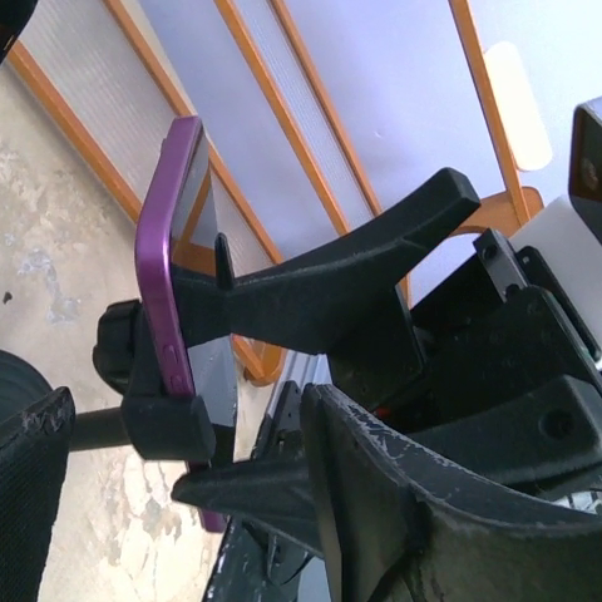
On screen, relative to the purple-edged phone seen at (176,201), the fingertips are lower.
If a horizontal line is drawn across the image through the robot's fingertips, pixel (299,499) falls below it.
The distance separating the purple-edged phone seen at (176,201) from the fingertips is 5.3 centimetres.
